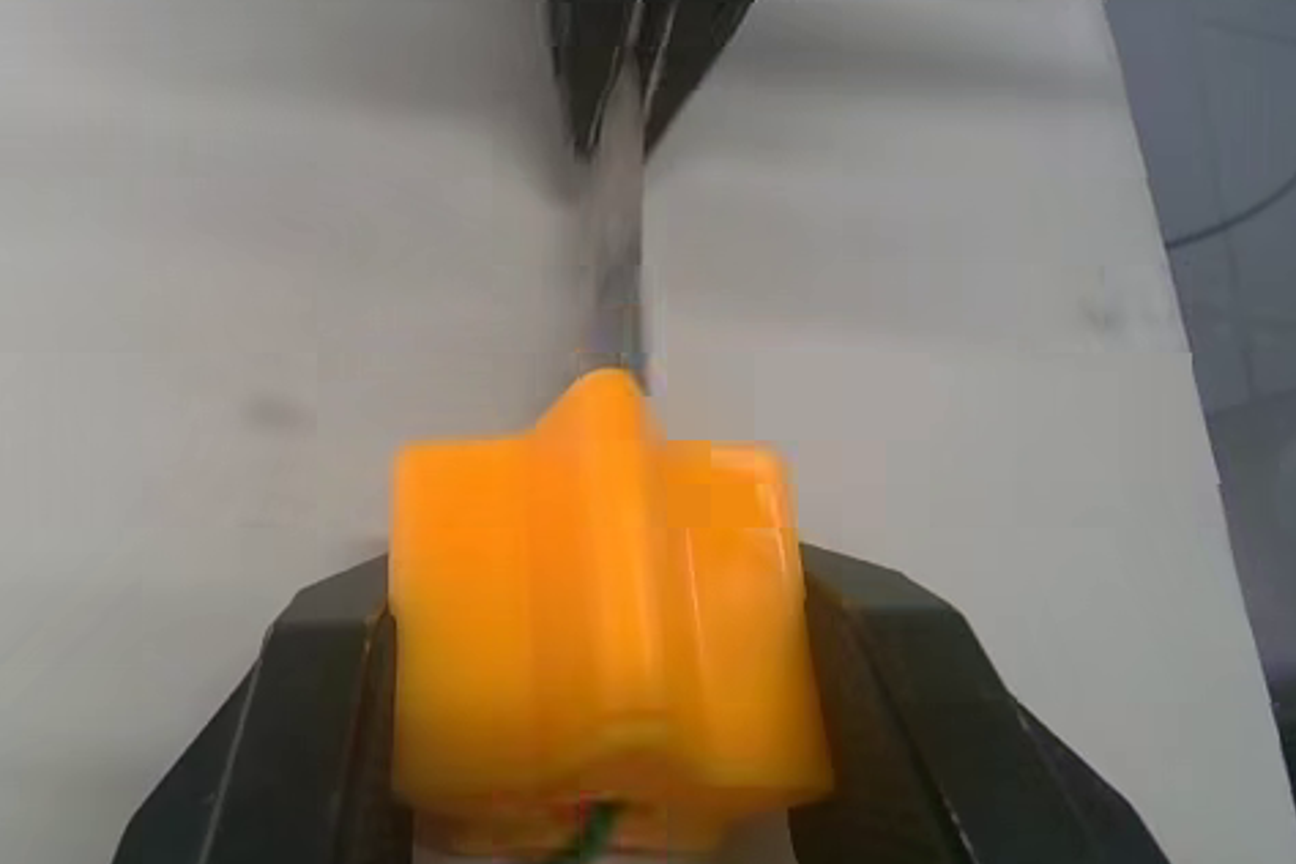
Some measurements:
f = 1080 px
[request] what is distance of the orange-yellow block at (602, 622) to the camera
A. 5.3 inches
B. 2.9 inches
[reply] B
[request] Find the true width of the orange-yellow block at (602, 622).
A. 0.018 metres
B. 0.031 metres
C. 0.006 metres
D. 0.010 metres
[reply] B
